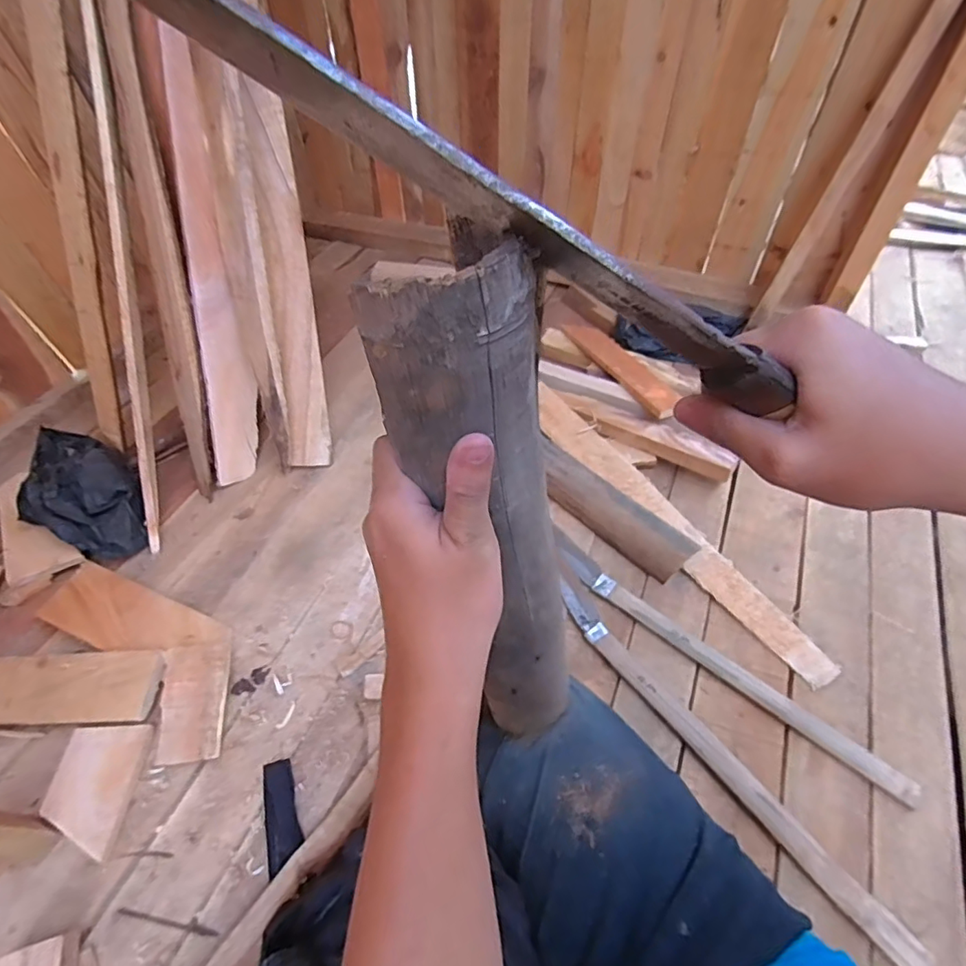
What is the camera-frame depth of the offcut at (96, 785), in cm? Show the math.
Edge pixels: (148, 724), (90, 858)
True size across the view ≈ 16.8 cm
Size in the image = √((148 - 90)² + (858 - 724)²) = 146 px
Focal length ≈ 540 px
Distance from the camera = focal length · true size / size in the image = 540 · 16.8 / 146 = 62.1 cm
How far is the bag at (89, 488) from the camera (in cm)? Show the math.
Edge pixels: (85, 434), (85, 558)
True size across the view ≈ 19.1 cm
Size in the image = 558 - 434 = 124 px
Distance from the camera = focal length · true size / size in the image = 540 · 19.1 / 124 = 83.2 cm
